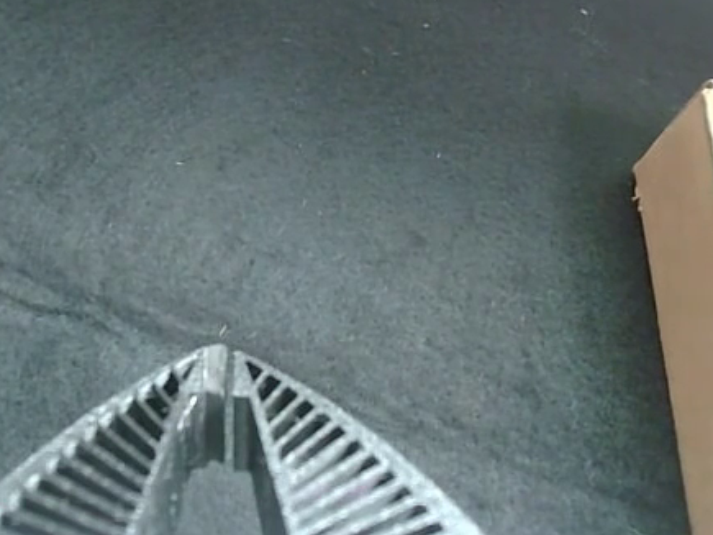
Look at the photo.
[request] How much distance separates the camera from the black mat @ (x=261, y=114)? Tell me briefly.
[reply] The black mat @ (x=261, y=114) appears at a camera distance of 21.2 centimeters.
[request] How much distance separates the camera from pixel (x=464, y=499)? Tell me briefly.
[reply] Pixel (x=464, y=499) appears at a camera distance of 16.9 centimeters.
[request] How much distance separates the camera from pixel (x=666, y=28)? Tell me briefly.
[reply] Pixel (x=666, y=28) appears at a camera distance of 30.3 centimeters.
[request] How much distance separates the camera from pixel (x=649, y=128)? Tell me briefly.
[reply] Pixel (x=649, y=128) appears at a camera distance of 26.3 centimeters.
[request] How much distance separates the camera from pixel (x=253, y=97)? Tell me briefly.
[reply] Pixel (x=253, y=97) appears at a camera distance of 21.5 centimeters.
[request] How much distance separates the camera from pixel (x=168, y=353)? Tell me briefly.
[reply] Pixel (x=168, y=353) appears at a camera distance of 16.4 centimeters.
